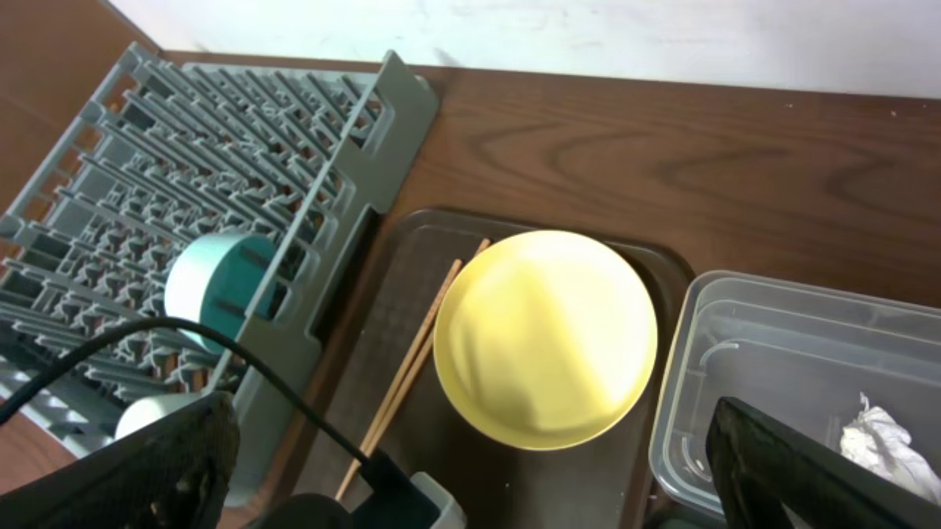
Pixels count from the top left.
Question: To push the white tissue off the farther of the photo's left and right edges, which side of it do I poke, left or right?
Answer: right

Question: Would taping a card over the left half of the image leave the white tissue mostly uncovered?
Answer: yes

